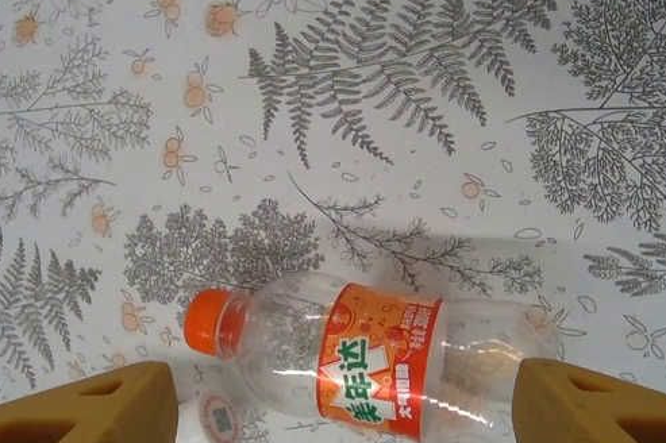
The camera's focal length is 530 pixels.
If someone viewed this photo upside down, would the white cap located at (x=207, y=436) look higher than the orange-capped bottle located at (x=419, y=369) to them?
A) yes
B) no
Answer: A)
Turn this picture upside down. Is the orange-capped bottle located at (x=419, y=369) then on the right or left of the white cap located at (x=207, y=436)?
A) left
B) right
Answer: A)
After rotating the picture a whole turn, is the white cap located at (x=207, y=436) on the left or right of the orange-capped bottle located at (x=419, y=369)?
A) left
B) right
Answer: A)
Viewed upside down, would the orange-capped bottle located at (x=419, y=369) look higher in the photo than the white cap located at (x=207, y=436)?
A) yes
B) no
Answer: B)
